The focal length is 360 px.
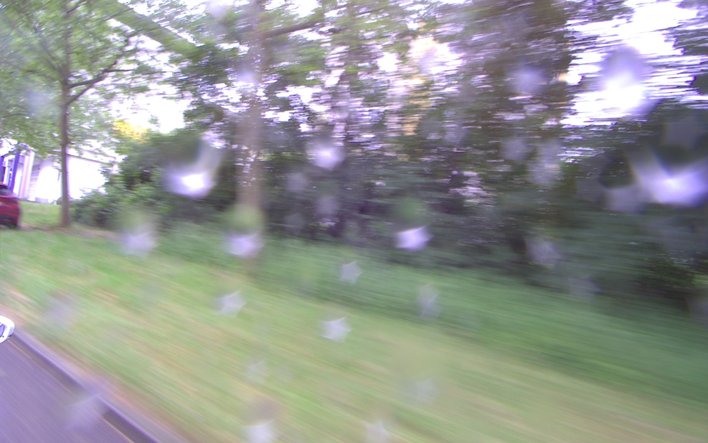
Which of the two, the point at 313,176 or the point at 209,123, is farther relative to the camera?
the point at 209,123

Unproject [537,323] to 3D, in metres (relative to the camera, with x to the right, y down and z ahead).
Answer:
(2.52, 1.22, 5.05)

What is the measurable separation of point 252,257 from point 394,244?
19.0 feet

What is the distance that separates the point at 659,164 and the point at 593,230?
2252 mm

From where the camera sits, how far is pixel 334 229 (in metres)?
16.2

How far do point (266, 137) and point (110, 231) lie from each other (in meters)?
9.45

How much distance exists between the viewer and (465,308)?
5.54 m

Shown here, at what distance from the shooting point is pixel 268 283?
22.9 ft

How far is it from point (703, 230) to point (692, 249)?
227 centimetres

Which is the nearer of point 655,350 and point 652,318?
point 655,350

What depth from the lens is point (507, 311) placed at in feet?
20.0

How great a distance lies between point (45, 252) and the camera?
7.23 metres

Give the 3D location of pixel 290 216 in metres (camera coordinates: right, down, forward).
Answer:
(-2.23, -0.49, 12.43)

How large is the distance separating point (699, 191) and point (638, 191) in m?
1.02

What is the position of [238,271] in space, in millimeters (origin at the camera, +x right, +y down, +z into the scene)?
(-2314, 765, 7170)

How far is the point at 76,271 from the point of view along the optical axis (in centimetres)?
589

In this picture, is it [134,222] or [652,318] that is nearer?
[652,318]

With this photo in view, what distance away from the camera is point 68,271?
231 inches

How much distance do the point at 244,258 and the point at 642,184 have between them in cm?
933

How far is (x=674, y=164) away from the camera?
7.80 meters

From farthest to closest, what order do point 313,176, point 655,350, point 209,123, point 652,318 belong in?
point 209,123
point 313,176
point 652,318
point 655,350

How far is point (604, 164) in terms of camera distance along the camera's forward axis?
28.0ft

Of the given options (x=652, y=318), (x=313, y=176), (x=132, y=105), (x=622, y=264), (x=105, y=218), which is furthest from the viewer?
(x=105, y=218)
